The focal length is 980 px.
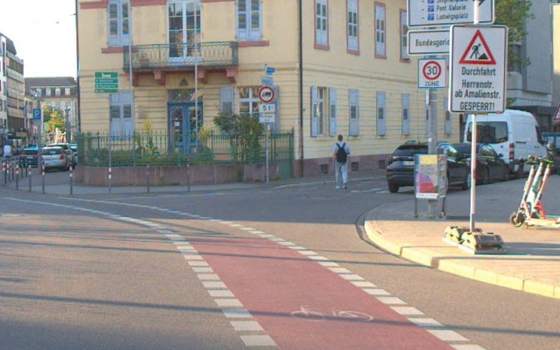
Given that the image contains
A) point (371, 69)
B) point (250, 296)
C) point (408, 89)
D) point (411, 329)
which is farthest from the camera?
point (408, 89)

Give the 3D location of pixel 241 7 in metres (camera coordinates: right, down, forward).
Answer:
(-1.60, -6.63, 40.48)

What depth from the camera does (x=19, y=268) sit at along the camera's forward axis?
12795mm

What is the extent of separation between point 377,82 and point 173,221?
28.1 metres

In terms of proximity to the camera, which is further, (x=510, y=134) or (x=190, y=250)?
(x=510, y=134)

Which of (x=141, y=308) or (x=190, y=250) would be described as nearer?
(x=141, y=308)

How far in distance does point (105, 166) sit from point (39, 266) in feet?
72.3

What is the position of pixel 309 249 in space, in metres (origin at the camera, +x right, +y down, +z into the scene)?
(0.48, 1.16, 16.24)

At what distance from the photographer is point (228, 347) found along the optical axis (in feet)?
26.3

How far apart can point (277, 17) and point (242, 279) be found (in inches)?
1131

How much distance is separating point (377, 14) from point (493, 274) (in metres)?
36.9

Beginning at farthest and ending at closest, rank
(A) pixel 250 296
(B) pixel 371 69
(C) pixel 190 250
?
1. (B) pixel 371 69
2. (C) pixel 190 250
3. (A) pixel 250 296

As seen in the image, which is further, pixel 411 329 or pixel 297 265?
pixel 297 265

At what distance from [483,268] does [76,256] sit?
582cm

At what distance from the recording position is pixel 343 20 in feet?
146

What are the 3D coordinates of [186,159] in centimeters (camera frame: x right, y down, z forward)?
(-334, -53, 3464)

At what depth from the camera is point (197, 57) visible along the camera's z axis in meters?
37.7

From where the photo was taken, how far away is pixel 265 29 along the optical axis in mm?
40323

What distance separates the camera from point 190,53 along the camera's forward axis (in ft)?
140

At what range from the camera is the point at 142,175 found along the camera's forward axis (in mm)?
34105

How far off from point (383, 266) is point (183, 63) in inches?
1112

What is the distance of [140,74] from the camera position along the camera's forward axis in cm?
4029

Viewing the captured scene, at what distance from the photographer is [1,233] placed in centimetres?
1772
